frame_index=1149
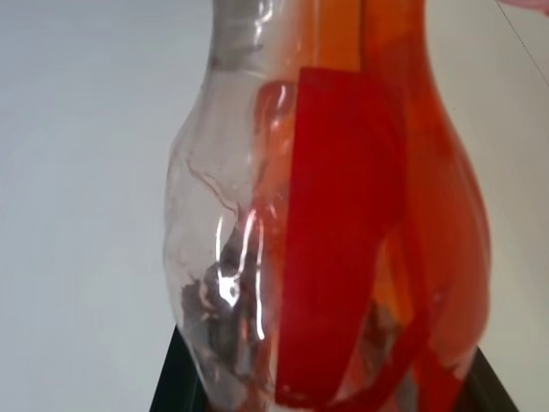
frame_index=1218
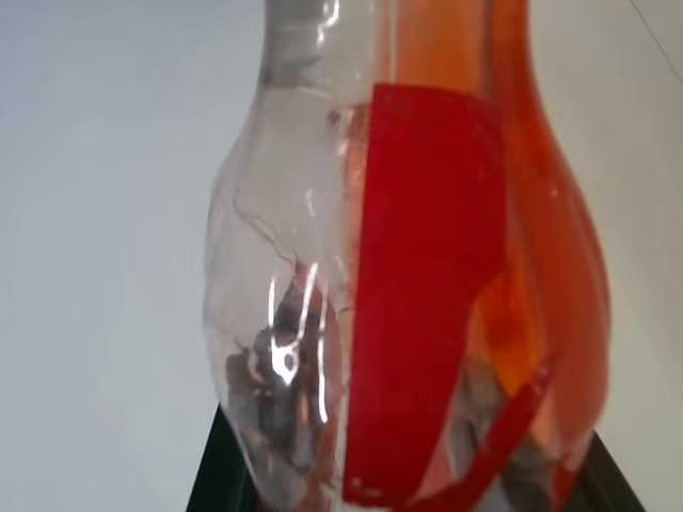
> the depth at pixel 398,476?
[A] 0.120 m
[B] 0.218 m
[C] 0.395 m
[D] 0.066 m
D
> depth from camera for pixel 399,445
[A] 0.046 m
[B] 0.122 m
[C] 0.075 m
C
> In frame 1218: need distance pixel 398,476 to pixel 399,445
0.009 m
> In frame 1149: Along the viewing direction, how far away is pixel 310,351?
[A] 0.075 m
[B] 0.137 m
A
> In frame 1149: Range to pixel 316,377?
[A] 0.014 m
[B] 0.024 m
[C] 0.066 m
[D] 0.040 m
C
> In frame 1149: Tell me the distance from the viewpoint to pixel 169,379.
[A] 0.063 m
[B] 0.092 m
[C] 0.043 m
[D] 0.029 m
A
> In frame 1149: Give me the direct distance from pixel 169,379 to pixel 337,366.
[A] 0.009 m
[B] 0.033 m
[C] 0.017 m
B
